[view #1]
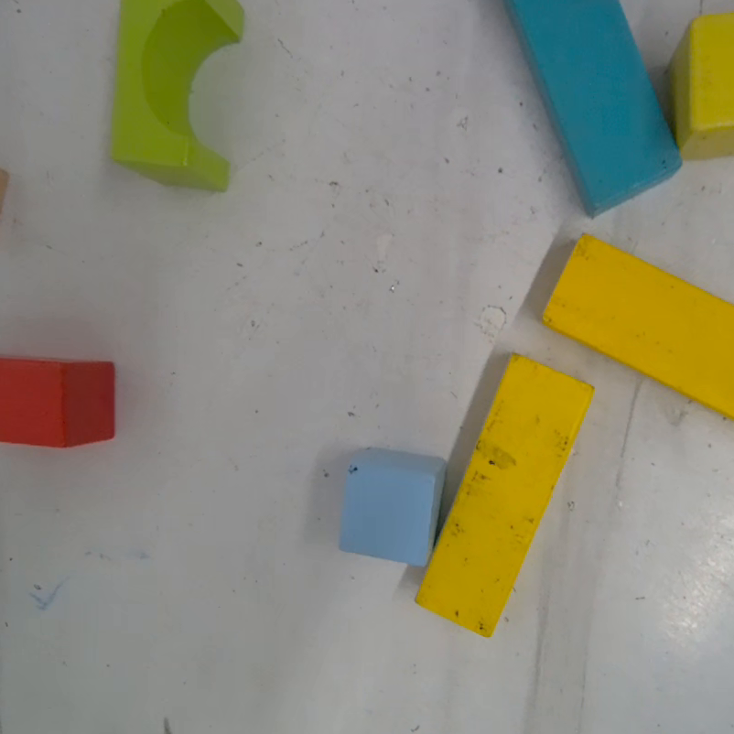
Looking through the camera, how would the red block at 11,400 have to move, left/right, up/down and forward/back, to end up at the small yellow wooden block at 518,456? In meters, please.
Right by 0.180 m; down by 0.018 m; back by 0.014 m

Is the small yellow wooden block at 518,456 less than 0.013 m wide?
No

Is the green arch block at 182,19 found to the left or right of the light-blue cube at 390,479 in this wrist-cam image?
Left

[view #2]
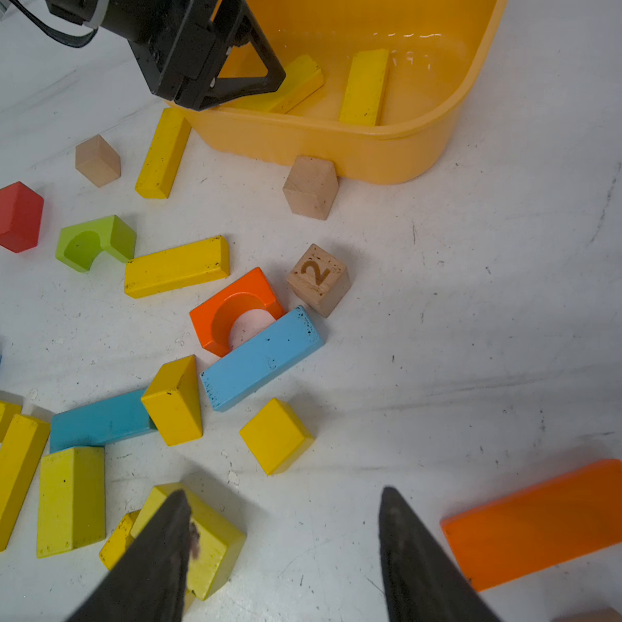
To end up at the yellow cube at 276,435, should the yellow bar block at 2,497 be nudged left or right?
Right

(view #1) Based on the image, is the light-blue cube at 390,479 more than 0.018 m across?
Yes

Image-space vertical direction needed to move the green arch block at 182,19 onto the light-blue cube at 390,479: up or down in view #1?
Down

